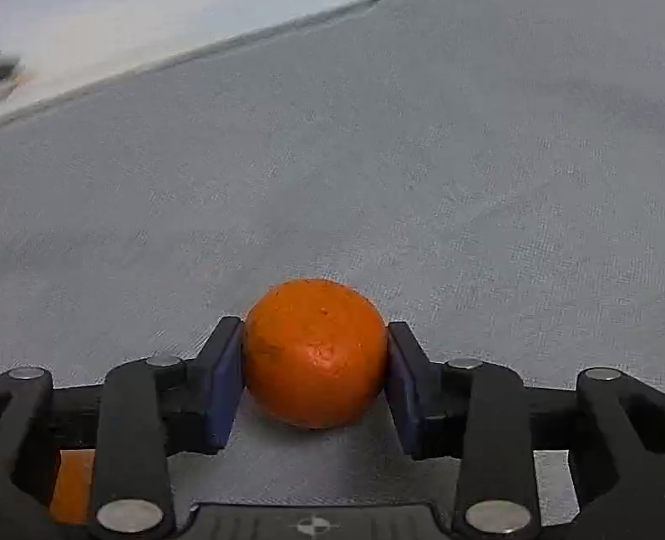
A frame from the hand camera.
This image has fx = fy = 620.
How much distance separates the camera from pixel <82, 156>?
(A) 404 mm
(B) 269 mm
B
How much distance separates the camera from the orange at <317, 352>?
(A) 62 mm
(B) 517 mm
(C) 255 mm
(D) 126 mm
D
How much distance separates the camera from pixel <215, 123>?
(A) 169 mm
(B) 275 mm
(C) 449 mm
B
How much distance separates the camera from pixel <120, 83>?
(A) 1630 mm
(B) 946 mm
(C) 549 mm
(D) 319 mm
D
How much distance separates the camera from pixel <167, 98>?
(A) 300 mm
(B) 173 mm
A
